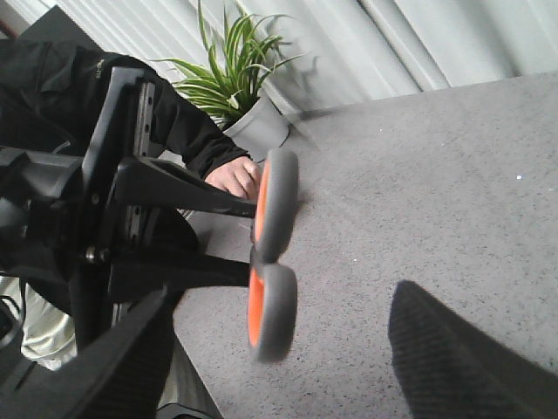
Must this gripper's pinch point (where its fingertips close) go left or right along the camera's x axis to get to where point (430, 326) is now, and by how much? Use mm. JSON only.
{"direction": "right", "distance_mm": 30}

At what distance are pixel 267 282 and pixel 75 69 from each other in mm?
709

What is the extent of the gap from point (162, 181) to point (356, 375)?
338 millimetres

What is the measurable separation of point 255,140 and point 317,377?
716mm

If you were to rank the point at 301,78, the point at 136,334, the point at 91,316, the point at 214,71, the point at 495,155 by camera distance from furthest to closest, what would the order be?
the point at 301,78 → the point at 214,71 → the point at 495,155 → the point at 91,316 → the point at 136,334

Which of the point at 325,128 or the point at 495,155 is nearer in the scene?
the point at 495,155

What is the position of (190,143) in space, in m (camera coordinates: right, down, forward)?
(-0.169, -0.105, 0.786)

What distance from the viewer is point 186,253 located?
23.8cm

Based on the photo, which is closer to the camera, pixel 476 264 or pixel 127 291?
pixel 127 291

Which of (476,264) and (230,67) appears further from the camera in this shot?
(230,67)

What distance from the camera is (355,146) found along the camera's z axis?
0.86 m

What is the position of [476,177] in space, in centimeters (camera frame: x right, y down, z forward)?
(24.9, -2.9, 55.1)

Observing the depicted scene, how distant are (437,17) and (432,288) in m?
0.43

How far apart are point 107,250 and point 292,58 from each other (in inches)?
34.85

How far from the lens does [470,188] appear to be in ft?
1.79

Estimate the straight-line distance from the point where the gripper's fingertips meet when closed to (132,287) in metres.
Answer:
0.13

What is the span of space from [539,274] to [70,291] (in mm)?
390

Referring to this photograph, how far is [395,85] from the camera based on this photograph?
33.78 inches

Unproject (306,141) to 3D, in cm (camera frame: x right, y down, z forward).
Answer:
(6.0, -14.5, 105.8)

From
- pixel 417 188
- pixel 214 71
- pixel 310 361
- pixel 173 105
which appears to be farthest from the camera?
pixel 214 71

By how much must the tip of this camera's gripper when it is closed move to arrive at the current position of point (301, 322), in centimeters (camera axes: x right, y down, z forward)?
(2.5, 13.3, 46.3)

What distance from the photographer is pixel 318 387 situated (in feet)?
1.57

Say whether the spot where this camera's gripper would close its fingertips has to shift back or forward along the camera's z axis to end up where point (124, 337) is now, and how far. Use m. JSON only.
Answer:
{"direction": "back", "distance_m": 0.029}

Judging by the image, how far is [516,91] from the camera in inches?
24.54

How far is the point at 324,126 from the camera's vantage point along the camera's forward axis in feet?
3.46

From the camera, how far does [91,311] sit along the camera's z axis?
22.1 cm

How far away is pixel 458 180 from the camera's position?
0.57 meters
